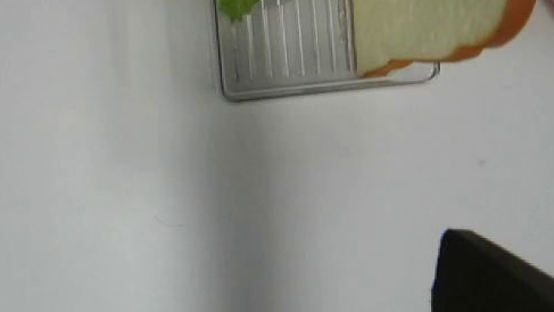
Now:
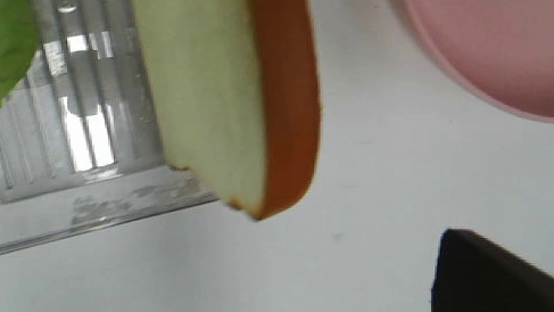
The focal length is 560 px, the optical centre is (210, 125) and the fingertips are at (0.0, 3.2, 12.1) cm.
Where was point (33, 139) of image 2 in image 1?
[259, 47]
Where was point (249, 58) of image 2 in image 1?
out of view
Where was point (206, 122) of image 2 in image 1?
[436, 0]
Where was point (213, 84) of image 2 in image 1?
out of view
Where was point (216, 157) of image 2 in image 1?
[445, 22]
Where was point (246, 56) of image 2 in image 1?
out of view
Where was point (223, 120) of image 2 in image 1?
out of view
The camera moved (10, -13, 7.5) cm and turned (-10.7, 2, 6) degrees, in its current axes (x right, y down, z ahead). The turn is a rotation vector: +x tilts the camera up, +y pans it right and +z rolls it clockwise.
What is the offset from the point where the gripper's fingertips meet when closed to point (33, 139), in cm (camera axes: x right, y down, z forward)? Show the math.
In image 1: (259, 47)
Lens distortion: small
Corrected for the turn = (259, 47) rotated by (10.7, -2, -6) degrees = (227, -67)
Parallax in y = -67 - 139 = -206 px
Pixels from centre = -67 - 125 = -192 px
Depth = (focal length × move down - pixels from centre × move ahead) / parallax = (560 × (-13) - (-192) × 7.5) / (-206) = (-7280 - (-1440)) / (-206) = -5840 / (-206) = 28.3 cm
Right of the camera = (x - centre x) × depth / focal length = (33 - 210) × 28.3 / 560 = -8.9 cm
Down from the camera = (y - centre y) × depth / focal length = (139 - 125) × 28.3 / 560 = 0.7 cm
From the fingertips = (right, down, depth) - fingertips = (-8.9, 0.7, 28.3) - (0.0, 3.2, 12.1) = (-8.9, -2.5, 16.2) cm
Between the fingers? no
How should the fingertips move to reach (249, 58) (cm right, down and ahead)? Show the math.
In image 1: out of view, so can't triangulate
Estimated depth ≈ 16.2 cm
Right of the camera = (x - centre x) × depth / focal length = (249 - 210) × 16.2 / 560 = 1.1 cm
Down from the camera = (y - centre y) × depth / focal length = (58 - 125) × 16.2 / 560 = -1.9 cm
From the fingertips = (right, down, depth) - fingertips = (1.1, -1.9, 16.2) - (0.0, 3.2, 12.1) = (1.1, -5.1, 4.1) cm
Between the fingers? no
